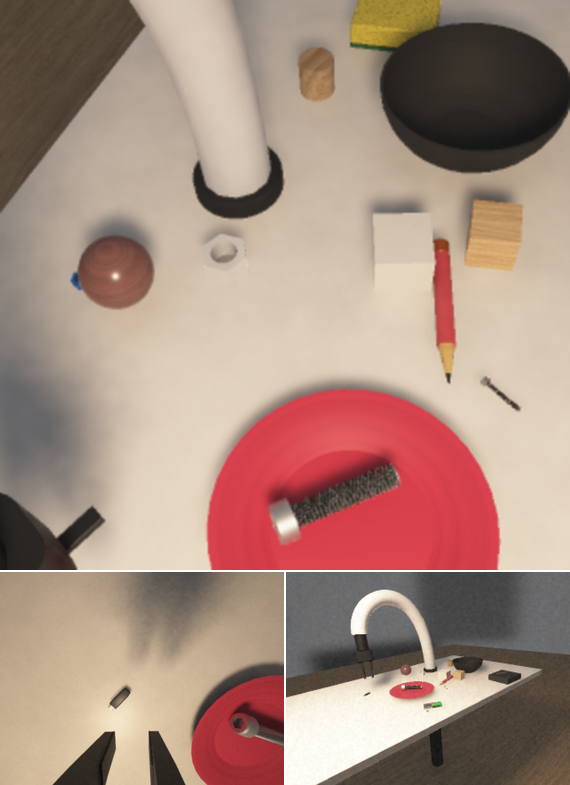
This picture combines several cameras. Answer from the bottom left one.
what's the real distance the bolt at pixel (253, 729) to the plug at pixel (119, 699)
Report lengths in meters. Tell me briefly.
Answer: From the bolt at pixel (253, 729) to the plug at pixel (119, 699) it is 0.182m.
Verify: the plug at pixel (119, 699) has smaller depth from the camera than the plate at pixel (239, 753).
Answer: yes
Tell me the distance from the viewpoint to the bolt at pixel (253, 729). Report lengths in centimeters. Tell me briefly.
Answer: The z-distance from the camera to the bolt at pixel (253, 729) is 15.3cm.
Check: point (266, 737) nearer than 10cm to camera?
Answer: no
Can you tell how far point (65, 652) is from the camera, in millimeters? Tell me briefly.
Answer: Point (65, 652) has a depth from the camera of 162mm.
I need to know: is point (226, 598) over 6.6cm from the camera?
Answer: yes
